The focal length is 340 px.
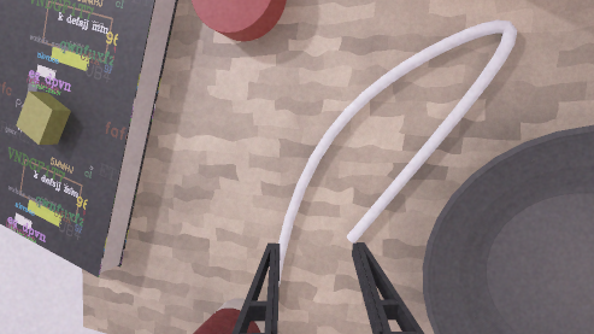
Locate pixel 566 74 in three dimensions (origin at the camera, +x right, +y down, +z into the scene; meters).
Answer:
(0.146, -0.050, 0.181)

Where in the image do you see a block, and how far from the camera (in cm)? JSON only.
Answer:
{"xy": [42, 118], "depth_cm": 25.0}

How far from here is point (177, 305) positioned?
10.87 inches

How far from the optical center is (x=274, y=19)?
0.221 meters

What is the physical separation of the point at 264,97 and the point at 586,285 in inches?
8.63

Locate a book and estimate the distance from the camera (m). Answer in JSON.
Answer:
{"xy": [90, 68], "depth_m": 0.250}

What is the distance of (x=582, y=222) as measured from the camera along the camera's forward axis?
0.601 ft

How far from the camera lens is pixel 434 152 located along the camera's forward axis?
0.205m

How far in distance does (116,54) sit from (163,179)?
0.098 m

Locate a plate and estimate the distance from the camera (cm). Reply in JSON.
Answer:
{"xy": [563, 258], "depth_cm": 18.8}

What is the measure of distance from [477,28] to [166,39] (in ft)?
0.692

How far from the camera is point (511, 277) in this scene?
19.6 centimetres

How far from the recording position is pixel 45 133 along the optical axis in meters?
0.252

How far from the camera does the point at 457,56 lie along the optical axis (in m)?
0.196

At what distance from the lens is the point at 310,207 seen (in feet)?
0.765

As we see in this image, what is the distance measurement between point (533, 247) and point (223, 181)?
0.659ft

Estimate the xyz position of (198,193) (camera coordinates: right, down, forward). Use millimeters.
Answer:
(-77, 20, 259)
